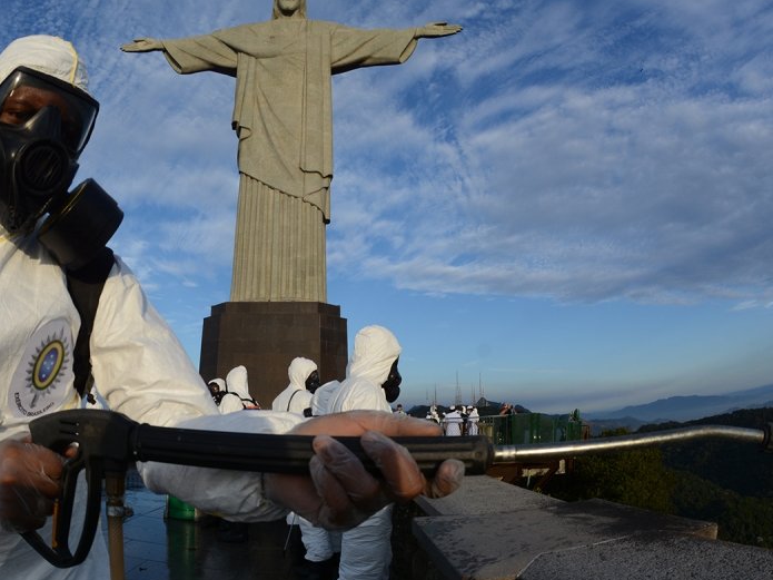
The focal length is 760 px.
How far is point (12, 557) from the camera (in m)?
0.999
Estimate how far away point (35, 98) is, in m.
1.002
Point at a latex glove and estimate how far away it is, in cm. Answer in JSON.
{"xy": [349, 478], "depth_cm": 66.8}
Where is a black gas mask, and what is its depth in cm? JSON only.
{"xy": [42, 167], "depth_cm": 98.5}
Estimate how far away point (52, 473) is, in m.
0.741
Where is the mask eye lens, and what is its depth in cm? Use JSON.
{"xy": [41, 97], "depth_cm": 100.3}
